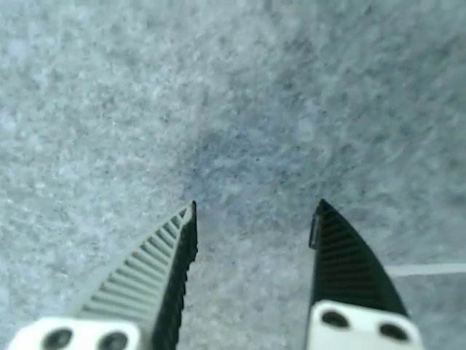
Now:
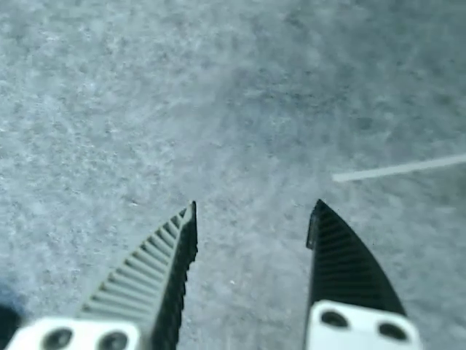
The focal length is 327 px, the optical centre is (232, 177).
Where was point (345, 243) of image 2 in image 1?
on the gripper
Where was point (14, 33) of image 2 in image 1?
out of view
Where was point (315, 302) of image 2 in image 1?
on the gripper
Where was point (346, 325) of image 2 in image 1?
on the gripper
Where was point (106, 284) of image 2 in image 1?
on the gripper
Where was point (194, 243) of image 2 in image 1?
on the gripper
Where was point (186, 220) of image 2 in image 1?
on the gripper
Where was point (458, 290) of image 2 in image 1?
out of view
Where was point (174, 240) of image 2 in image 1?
on the gripper
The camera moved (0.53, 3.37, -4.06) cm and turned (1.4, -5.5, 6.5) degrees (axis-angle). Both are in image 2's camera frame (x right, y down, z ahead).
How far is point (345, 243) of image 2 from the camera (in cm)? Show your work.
Match in image 1: it moves with the camera, so can't triangulate
Depth by eye ≈ 10.5 cm
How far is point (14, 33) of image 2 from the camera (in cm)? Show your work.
Match in image 1: out of view, so can't triangulate
Depth by eye ≈ 17.3 cm
